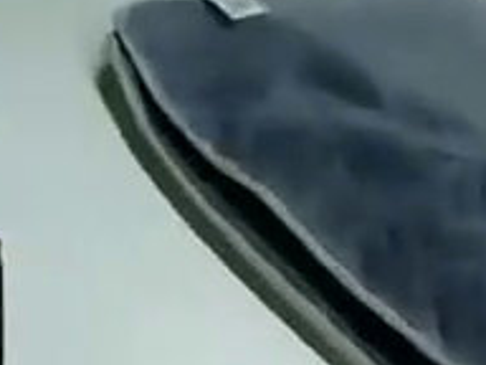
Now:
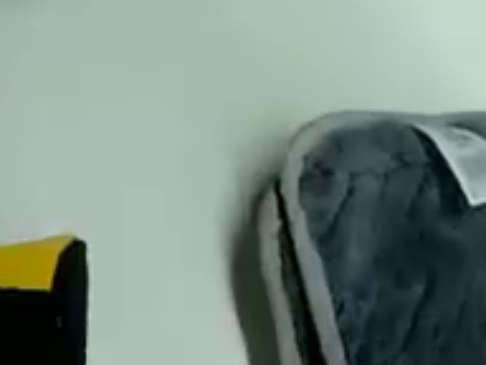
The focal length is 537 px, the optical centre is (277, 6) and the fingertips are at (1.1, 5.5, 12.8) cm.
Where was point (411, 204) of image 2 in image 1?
[199, 26]
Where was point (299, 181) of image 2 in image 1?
[126, 24]
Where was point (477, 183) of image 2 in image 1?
[237, 10]
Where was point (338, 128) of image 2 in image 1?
[143, 3]
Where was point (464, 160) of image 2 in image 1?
[229, 3]
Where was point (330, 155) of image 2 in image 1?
[141, 13]
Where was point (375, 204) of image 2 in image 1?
[175, 28]
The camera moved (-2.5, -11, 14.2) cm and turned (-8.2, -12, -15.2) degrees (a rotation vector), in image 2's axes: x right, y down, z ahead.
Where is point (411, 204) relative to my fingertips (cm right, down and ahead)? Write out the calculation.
Match in image 1: (199, 26)
Lens distortion: large, but it has little effect on this depth
With the camera's turn undone = (199, 26) rotated by (8.2, 12, 15.2) degrees = (318, -57)
Parallax in y = -57 - 204 = -261 px
Pixels from centre = -57 - 6 = -63 px
Depth = (focal length * move down - pixels from centre * move ahead) / parallax = (537 * (-11) - (-63) * 14.2) / (-261) = (-5907 - (-894.6)) / (-261) = -5012.4 / (-261) = 19.2 cm
Right of the camera ~ 5.2 cm
Down from the camera ~ 7.6 cm
From the fingertips = (right, down, depth) - fingertips = (5.2, 7.6, 19.2) - (1.1, 5.5, 12.8) = (4.1, 2.1, 6.4) cm
Would closing now pinch that exact spot? no
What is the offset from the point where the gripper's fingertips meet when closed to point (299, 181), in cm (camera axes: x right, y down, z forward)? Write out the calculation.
Match in image 1: (126, 24)
Lens distortion: small
With the camera's turn undone = (126, 24) rotated by (8.2, 12, 15.2) degrees = (251, -76)
Parallax in y = -76 - 181 = -257 px
Pixels from centre = -76 - 6 = -82 px
Depth = (focal length * move down - pixels from centre * move ahead) / parallax = (537 * (-11) - (-82) * 14.2) / (-257) = (-5907 - (-1164.4)) / (-257) = -4742.6 / (-257) = 18.5 cm
Right of the camera ~ 0.8 cm
Down from the camera ~ 6.3 cm
From the fingertips = (right, down, depth) - fingertips = (0.8, 6.3, 18.5) - (1.1, 5.5, 12.8) = (-0.3, 0.8, 5.7) cm
Would closing now pinch that exact spot? no
